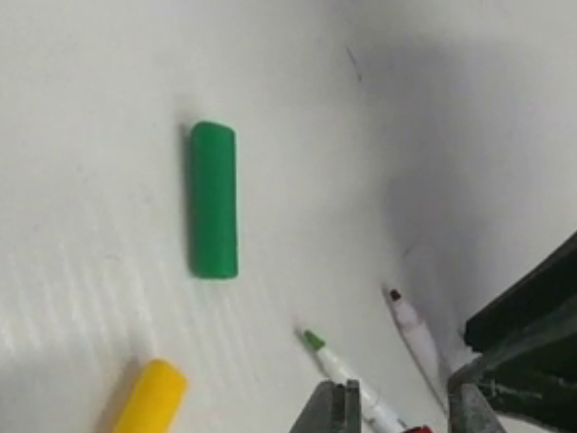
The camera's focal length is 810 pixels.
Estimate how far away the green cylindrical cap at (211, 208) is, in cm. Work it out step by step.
True size ≈ 4.1 cm
Edges: (209, 123), (213, 275)
Apparent size = √((213 - 209)² + (275 - 123)²) = 152 px
Depth = focal length × true size / apparent size = 810 × 4.1 / 152 = 21.8 cm
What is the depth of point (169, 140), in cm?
21.5
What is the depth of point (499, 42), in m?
0.362
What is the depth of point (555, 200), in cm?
39.4
